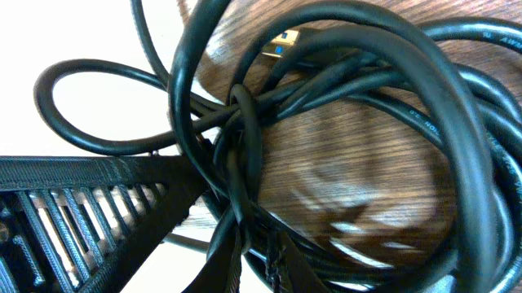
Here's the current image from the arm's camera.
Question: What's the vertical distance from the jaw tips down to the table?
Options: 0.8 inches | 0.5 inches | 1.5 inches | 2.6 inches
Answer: 1.5 inches

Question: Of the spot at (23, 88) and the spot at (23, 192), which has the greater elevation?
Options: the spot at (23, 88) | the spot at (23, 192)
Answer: the spot at (23, 192)

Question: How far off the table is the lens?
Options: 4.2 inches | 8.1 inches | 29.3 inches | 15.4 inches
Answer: 4.2 inches

